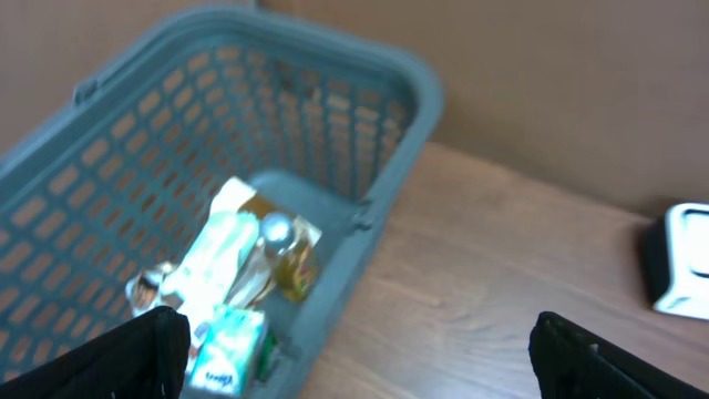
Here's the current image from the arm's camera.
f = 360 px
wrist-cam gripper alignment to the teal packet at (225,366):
11.6 centimeters to the left / 20.2 centimeters down
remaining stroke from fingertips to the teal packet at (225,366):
15.1 centimeters
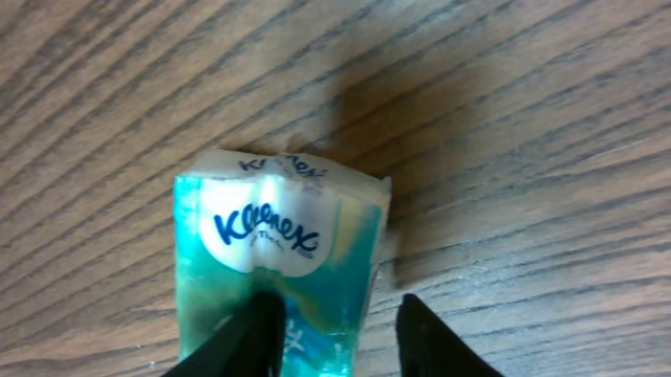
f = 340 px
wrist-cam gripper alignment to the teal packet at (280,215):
1.2 centimeters to the left / 3.1 centimeters up
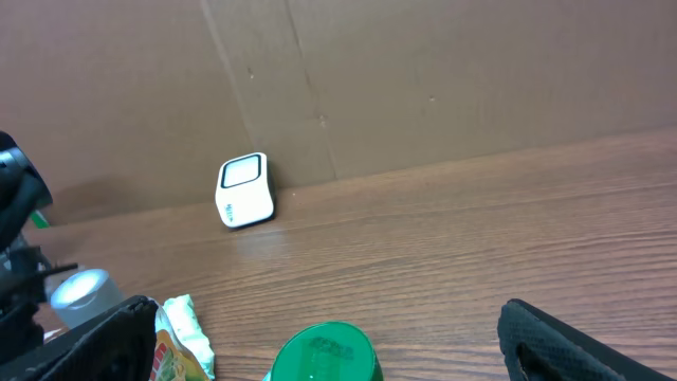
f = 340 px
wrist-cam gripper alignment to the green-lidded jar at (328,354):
0.5 centimeters to the left / 10.8 centimeters down
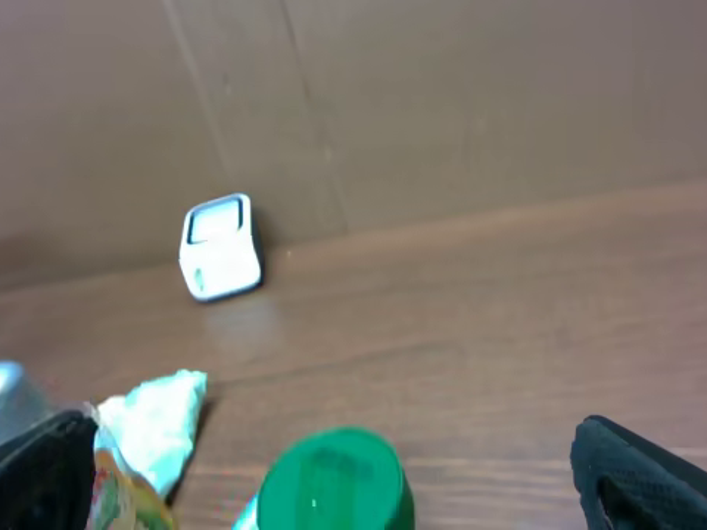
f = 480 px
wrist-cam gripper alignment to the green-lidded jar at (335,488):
0.5 centimeters to the left / 9.9 centimeters down
